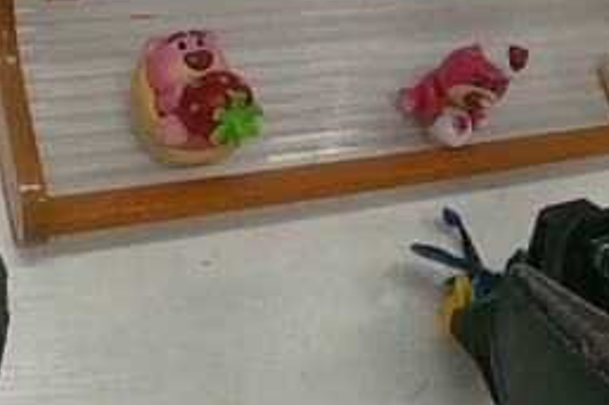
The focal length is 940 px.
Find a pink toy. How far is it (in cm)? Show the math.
Pixel: (453, 98)
Endpoints: (445, 60), (488, 106)
Size in the image = √((488 - 445)² + (106 - 60)²) = 63 px
Physical size ≈ 3.2 cm
Distance = focal length × physical size / size in the image = 940 × 3.2 / 63 = 47.7 cm
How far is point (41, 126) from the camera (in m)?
0.427
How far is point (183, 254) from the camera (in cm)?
43.4
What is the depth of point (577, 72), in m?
0.565
